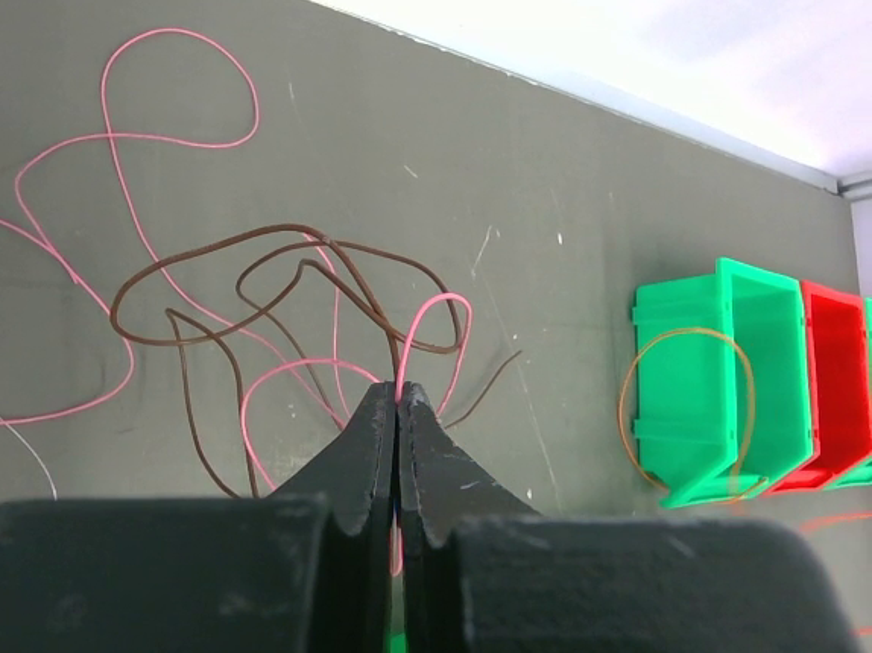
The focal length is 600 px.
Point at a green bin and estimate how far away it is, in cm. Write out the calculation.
Position in the image: (691, 375)
Endpoints: (638, 386), (807, 375)
Span in pixels = √((807 - 638)² + (386 - 375)²) = 169 px
Actual span ≈ 13.3 cm
Depth = focal length · actual span / span in pixels = 600 · 13.3 / 169 = 47.2 cm
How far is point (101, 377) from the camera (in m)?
0.269
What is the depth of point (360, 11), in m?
0.370
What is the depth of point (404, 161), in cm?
37.5
